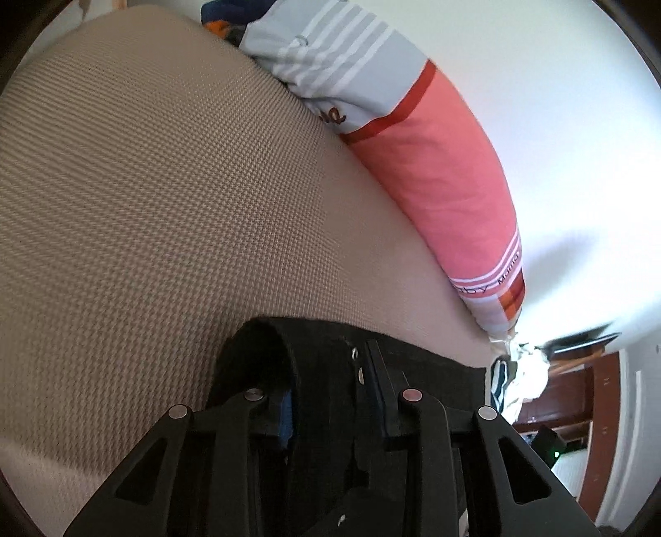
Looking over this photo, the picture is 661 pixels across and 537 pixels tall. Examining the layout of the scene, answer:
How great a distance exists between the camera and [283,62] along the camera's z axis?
0.486ft

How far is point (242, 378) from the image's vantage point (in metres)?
0.103

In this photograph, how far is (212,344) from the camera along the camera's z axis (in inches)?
3.96

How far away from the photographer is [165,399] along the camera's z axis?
0.077 meters

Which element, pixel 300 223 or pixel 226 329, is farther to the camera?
pixel 300 223

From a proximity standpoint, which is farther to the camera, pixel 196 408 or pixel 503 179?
pixel 503 179

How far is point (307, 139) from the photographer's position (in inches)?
7.05

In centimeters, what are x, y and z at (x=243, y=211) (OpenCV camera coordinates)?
(-4.6, -3.6, 12.6)

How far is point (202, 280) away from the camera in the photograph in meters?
0.102

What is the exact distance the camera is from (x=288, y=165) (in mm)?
159

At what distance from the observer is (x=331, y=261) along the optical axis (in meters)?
0.175

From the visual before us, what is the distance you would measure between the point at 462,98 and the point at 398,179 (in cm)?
12.3

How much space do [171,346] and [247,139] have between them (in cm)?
12.4

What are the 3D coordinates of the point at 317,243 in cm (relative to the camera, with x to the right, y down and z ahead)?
(-0.9, -2.3, 16.7)

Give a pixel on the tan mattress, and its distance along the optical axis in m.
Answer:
(144, 206), 0.084 m

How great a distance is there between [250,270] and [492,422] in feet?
0.402

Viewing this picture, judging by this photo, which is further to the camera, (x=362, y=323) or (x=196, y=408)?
(x=362, y=323)

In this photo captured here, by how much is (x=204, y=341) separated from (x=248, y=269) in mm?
42
